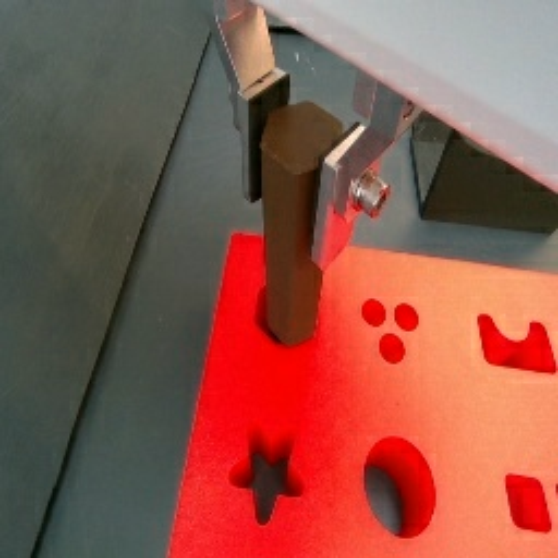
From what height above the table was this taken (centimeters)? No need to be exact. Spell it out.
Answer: twenty-three centimetres
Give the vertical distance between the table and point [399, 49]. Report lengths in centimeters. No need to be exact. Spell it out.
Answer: nineteen centimetres
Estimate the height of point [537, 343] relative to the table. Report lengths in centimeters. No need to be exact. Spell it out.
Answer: four centimetres
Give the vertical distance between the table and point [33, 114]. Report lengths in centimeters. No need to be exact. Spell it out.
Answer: eight centimetres
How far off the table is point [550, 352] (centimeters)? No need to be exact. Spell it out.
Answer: five centimetres
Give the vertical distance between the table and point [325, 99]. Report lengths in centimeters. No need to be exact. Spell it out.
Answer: zero centimetres
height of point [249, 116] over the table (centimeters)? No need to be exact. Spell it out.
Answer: fifteen centimetres
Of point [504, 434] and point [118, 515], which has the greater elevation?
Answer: point [504, 434]
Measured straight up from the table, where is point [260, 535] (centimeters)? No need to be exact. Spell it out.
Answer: five centimetres
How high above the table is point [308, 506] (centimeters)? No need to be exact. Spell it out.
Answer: five centimetres
